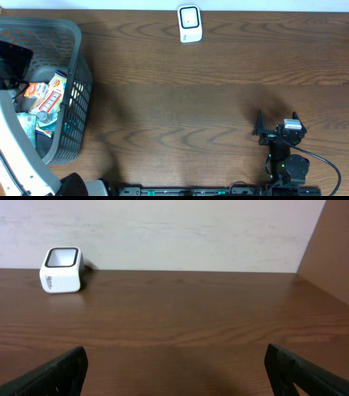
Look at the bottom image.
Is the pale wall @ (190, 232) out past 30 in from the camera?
No.
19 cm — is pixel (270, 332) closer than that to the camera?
No.
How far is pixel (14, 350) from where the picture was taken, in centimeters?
Roughly 29.2 cm.
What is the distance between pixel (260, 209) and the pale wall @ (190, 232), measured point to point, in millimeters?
Around 222 mm.
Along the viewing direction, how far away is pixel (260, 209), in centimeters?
That's 53.4 cm.
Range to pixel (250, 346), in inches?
12.9 in.
